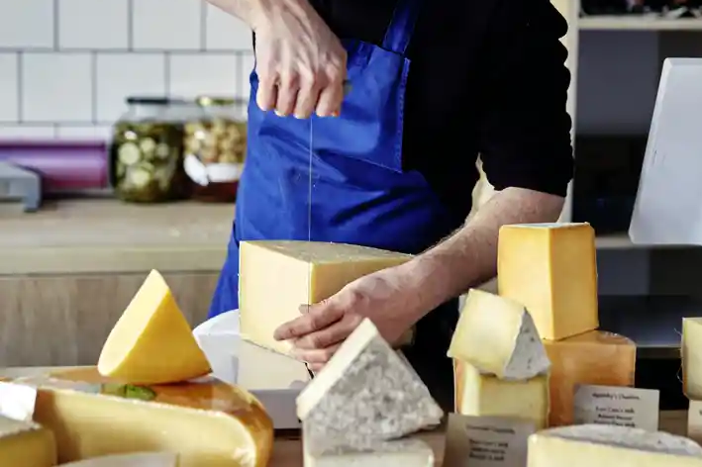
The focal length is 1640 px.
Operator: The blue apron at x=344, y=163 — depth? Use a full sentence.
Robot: The estimated depth of the blue apron at x=344, y=163 from the camera is 207.9 cm.
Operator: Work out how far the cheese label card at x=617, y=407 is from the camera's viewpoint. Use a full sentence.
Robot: The camera is separated from the cheese label card at x=617, y=407 by 141.4 cm.
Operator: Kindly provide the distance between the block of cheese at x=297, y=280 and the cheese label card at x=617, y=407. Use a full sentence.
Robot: A string stretched from the block of cheese at x=297, y=280 to the cheese label card at x=617, y=407 would measure 41.6 cm.
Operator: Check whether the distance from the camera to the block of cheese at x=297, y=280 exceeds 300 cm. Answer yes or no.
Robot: No.
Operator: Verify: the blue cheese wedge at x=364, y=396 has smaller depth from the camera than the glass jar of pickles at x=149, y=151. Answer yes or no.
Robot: Yes.
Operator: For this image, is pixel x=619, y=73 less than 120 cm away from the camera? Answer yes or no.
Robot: No.
